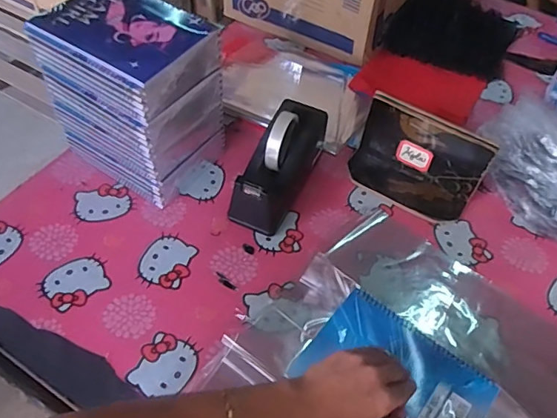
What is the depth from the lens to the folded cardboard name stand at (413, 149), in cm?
74.8
